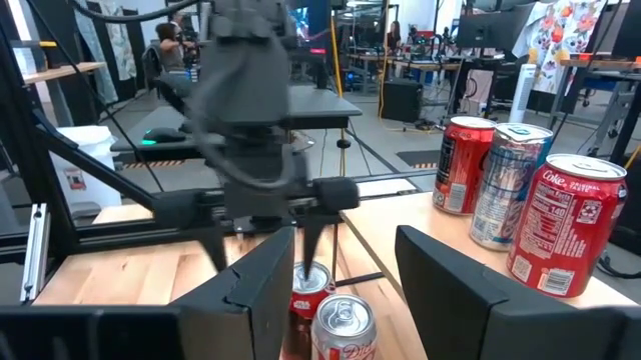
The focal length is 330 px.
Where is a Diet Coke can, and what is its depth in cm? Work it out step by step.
Location: (344, 328)
Opposite edges: (312, 327), (375, 327)
Apparent span = 375 − 312 = 63 px
True span ≈ 5.8 cm
Depth = focal length × true span ÷ apparent span = 330 × 5.8 ÷ 63 = 30.4 cm
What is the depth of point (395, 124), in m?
4.51
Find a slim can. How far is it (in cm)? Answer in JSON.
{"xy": [522, 143], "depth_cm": 31.5}
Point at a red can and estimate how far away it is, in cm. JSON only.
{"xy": [577, 195], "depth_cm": 25.3}
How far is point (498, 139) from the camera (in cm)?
33.4
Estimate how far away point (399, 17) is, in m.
5.03
